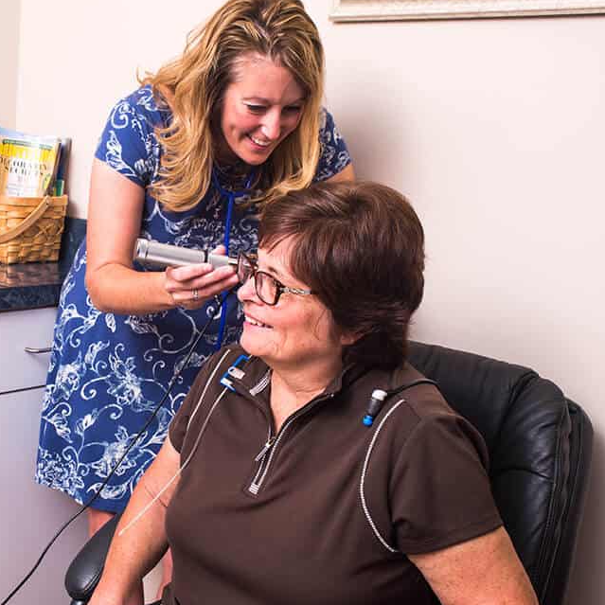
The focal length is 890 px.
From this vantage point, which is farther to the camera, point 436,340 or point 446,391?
point 436,340

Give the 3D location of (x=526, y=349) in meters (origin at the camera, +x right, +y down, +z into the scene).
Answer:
(0.42, 0.09, 1.68)

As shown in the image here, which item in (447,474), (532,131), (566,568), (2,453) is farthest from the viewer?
(2,453)

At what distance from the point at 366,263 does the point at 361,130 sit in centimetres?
74

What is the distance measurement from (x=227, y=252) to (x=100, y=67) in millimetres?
943

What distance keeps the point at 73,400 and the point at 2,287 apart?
0.34 metres

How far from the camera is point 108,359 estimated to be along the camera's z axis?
1.82 m

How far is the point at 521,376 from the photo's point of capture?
1.44 m

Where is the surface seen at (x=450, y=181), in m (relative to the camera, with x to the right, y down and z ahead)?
(0.29, -0.24, 1.77)

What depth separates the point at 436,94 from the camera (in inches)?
69.8

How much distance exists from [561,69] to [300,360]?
29.3 inches

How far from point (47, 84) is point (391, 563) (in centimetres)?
186

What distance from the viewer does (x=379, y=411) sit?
4.02ft

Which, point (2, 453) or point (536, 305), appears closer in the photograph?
point (536, 305)

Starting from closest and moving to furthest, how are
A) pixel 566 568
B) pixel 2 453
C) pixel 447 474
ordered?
pixel 447 474 < pixel 566 568 < pixel 2 453

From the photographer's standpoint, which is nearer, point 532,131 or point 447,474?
point 447,474

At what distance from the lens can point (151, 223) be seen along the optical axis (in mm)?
1725

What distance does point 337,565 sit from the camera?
1175mm

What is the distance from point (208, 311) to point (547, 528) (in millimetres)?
757

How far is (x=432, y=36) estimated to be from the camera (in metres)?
1.76

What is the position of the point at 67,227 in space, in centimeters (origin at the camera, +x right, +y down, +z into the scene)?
(-66, -21, 249)

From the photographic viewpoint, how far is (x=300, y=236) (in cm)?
126

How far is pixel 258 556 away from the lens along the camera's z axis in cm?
122
